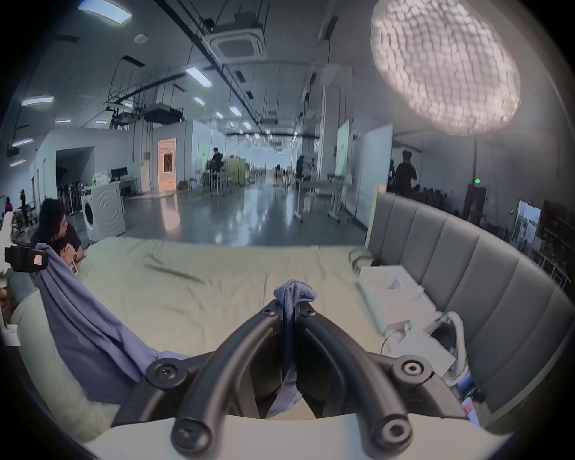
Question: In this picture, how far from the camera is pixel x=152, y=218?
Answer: 286.4 centimetres

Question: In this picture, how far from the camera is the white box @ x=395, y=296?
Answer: 46.5 centimetres

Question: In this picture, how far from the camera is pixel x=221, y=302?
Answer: 52.2 centimetres

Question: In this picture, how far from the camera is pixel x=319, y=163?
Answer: 550.7 centimetres

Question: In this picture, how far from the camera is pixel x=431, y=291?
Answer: 45.9 centimetres

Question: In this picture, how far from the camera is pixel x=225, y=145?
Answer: 638.9 centimetres

